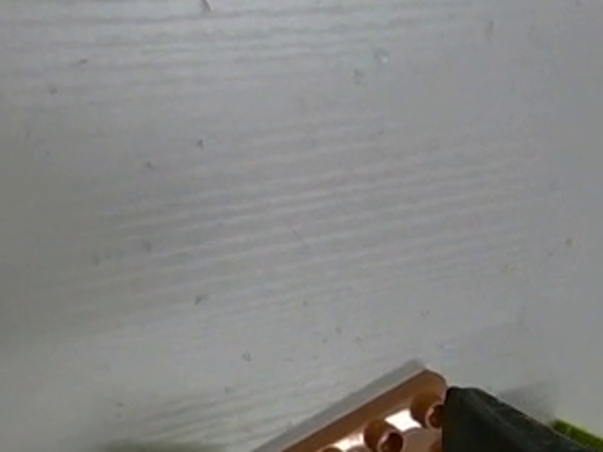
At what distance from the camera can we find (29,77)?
19.2 centimetres

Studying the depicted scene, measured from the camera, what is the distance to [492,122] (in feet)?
0.788

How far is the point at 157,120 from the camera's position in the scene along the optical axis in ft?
0.669

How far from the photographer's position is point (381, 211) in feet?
0.751

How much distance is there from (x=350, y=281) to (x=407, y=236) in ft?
0.070

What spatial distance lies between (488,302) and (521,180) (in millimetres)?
37

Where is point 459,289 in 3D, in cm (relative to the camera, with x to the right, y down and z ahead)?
(4.6, 1.9, 24.0)

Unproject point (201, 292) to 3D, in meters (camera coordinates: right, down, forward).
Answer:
(-0.026, 0.017, 0.211)

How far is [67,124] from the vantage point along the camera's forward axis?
0.196m

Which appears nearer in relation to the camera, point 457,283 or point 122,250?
point 122,250

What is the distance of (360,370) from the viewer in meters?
0.230

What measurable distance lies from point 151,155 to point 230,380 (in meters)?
0.063

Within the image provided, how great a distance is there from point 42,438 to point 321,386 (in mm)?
78

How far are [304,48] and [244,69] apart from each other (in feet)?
0.057

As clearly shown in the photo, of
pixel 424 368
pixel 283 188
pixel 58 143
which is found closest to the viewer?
pixel 58 143

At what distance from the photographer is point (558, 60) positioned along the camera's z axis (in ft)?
0.808

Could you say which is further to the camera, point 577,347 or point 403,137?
point 577,347

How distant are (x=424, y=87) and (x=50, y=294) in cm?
11.5

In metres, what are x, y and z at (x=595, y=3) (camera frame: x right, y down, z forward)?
(0.084, -0.064, 0.249)

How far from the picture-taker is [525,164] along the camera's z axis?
0.804 ft

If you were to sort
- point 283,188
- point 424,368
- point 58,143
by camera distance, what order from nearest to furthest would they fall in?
point 58,143 → point 283,188 → point 424,368

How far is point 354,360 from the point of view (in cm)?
22.9
